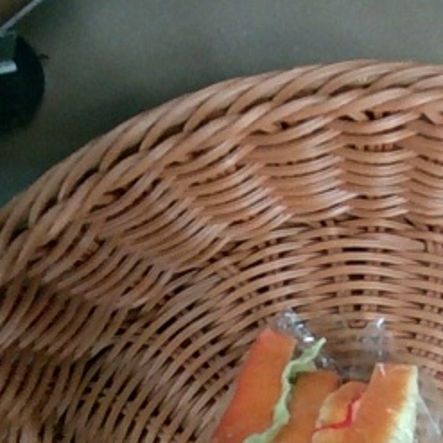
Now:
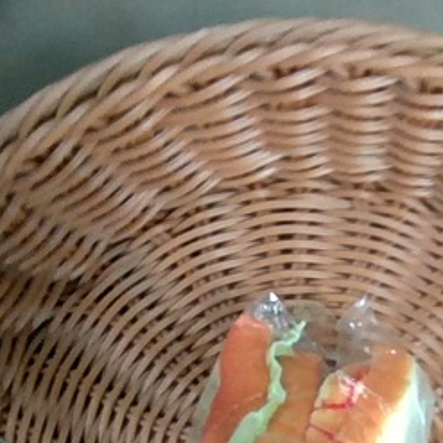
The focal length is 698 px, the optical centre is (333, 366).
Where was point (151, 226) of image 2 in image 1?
[218, 258]
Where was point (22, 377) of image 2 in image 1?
[77, 406]
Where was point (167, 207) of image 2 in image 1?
[236, 239]
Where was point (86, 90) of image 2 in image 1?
[174, 123]
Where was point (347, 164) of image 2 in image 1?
[423, 206]
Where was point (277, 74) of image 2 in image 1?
[369, 117]
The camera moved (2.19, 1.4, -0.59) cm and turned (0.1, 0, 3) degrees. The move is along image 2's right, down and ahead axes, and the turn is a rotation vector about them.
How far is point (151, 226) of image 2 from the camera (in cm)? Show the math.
Match in image 1: (218, 258)
Lens distortion: small
Without the rotation = (218, 258) rotated by (-0.1, 0, -3) degrees = (213, 265)
Parallax in x = 213 - 151 = 62 px
Pixels from centre = 213 - 333 = -120 px
Depth = (focal length * move right - pixels from centre * move ahead) / parallax = (698 * 2.19 - (-120) * (-0.59)) / 62 = (1528.62 - 70.8) / 62 = 1457.82 / 62 = 23.5 cm
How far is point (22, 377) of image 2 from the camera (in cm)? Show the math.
Match in image 1: (77, 406)
Lens distortion: small
Without the rotation = (77, 406) rotated by (-0.1, 0, -3) degrees = (79, 421)
Parallax in x = 79 - 22 = 57 px
Pixels from centre = 79 - 333 = -254 px
Depth = (focal length * move right - pixels from centre * move ahead) / parallax = (698 * 2.19 - (-254) * (-0.59)) / 57 = (1528.62 - 149.86) / 57 = 1378.76 / 57 = 24.2 cm
